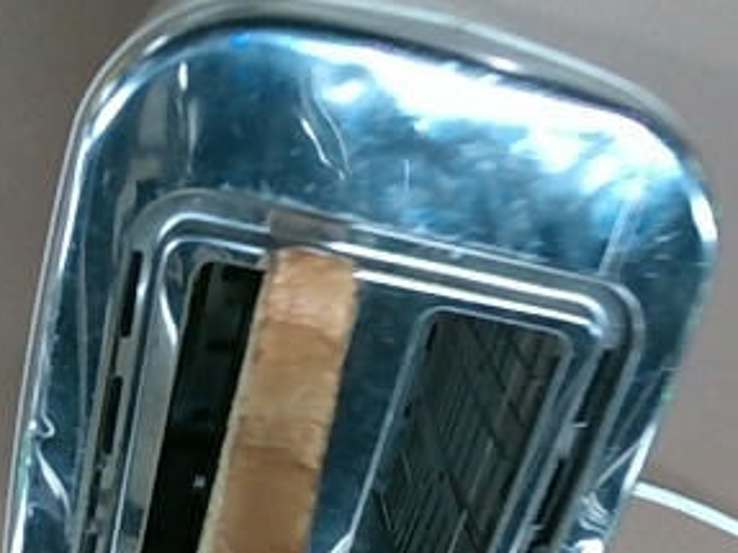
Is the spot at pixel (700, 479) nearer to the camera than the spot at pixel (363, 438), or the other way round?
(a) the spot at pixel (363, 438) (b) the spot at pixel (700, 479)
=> a
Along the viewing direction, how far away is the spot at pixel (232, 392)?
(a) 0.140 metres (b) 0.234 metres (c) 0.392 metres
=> b
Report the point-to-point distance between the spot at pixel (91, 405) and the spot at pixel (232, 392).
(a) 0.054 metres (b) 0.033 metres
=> b
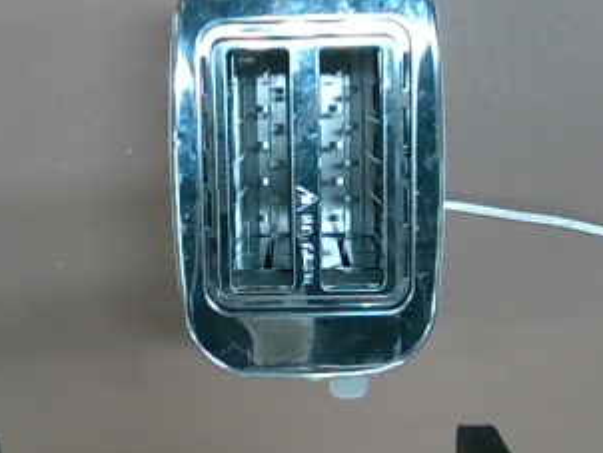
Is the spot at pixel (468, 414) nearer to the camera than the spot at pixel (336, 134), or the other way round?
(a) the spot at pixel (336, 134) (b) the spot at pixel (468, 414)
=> a
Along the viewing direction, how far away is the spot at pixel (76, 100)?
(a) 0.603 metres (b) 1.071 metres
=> a
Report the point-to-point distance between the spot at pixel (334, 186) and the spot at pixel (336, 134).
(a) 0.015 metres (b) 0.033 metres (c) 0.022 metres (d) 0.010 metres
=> b
